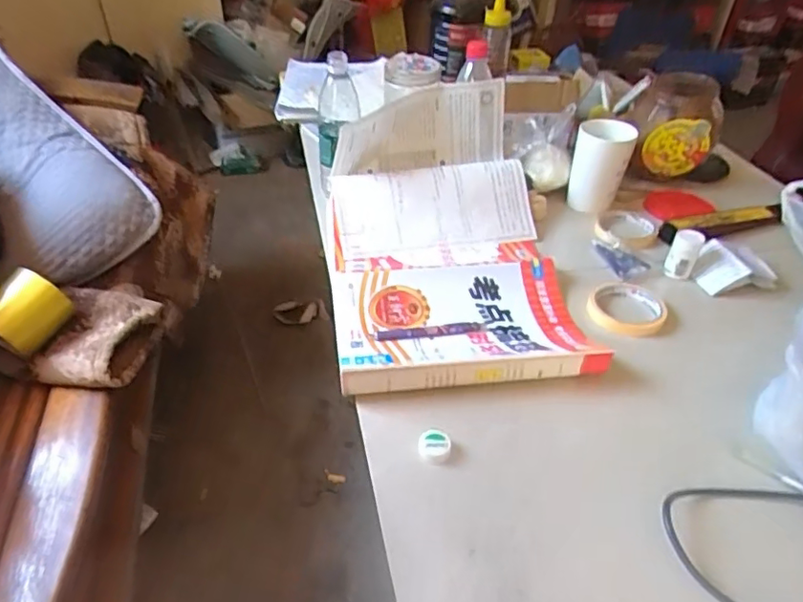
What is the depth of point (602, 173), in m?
0.844
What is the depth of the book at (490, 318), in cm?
70.3
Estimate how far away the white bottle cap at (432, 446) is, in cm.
57.0
